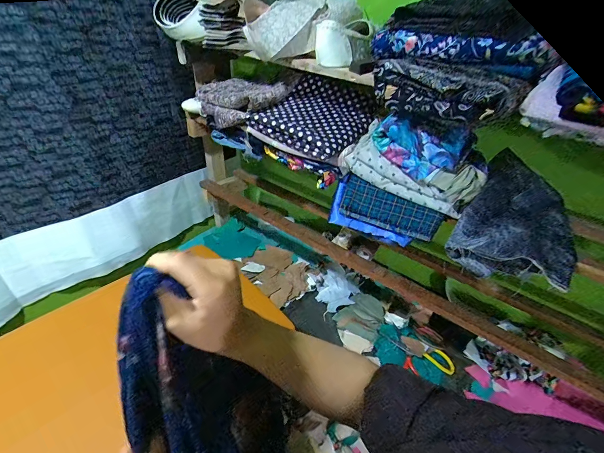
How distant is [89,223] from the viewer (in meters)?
0.95

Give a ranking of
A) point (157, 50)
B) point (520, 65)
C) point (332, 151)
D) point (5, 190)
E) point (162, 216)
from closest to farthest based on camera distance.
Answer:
point (520, 65) < point (332, 151) < point (5, 190) < point (157, 50) < point (162, 216)

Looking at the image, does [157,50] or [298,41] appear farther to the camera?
[157,50]

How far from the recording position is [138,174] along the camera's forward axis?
1019 mm

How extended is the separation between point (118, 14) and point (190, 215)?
27.26 inches

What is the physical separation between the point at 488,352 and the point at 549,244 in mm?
498

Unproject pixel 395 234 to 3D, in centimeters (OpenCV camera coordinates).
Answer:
(19.9, 1.8, 66.4)

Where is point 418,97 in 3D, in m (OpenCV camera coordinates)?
(0.194, -0.215, 0.520)

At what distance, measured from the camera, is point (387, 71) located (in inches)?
21.06

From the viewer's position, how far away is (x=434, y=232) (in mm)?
631

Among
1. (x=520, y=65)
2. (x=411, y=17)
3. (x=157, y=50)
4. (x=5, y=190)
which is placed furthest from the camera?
(x=157, y=50)

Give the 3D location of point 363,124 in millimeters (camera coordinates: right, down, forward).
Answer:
(145, -239, 733)

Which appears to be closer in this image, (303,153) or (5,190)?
(303,153)

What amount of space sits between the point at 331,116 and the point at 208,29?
13.83 inches

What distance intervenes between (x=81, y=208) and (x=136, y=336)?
847 millimetres

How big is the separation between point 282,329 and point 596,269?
526mm

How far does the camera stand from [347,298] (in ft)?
3.31

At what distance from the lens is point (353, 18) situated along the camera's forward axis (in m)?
0.72

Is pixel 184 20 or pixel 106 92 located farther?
pixel 106 92

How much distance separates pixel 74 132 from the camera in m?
0.82

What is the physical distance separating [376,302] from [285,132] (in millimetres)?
620

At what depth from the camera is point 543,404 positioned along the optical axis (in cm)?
78.8

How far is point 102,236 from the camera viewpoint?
992mm
